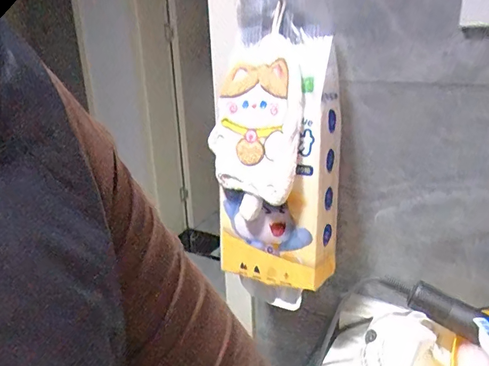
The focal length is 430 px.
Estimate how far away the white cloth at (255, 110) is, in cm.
58.7
